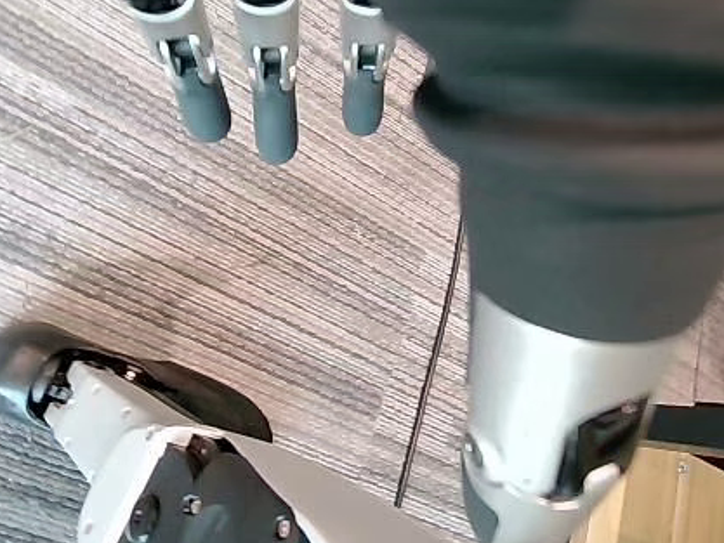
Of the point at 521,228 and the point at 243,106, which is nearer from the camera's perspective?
the point at 521,228

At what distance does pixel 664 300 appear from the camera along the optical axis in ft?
0.194

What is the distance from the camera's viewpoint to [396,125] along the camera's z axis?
1.610 ft

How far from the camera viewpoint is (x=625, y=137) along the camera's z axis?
0.052 metres

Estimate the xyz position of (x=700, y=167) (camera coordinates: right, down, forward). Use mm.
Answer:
(32, -10, 51)

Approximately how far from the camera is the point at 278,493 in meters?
0.115

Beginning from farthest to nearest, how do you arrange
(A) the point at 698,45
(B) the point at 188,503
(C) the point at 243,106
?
(C) the point at 243,106
(B) the point at 188,503
(A) the point at 698,45

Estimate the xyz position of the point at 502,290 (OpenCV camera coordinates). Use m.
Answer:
(0.017, 0.002, 0.065)

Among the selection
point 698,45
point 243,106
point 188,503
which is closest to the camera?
point 698,45

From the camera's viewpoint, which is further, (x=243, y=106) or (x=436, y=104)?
(x=243, y=106)

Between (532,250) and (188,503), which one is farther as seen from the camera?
(188,503)

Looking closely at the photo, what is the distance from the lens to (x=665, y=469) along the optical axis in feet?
1.217

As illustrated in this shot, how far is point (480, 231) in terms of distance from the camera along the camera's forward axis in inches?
2.49

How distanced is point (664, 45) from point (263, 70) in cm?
12.7

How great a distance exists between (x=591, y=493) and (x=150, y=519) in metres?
0.105

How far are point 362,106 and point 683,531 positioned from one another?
0.367 m

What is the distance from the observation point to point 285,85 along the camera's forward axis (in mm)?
162

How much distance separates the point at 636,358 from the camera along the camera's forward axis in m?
0.064

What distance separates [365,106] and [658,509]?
341mm

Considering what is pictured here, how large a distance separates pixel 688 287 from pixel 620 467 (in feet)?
0.115

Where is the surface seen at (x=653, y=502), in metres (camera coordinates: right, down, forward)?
(0.189, 0.150, 0.358)

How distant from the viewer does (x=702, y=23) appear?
0.047 metres
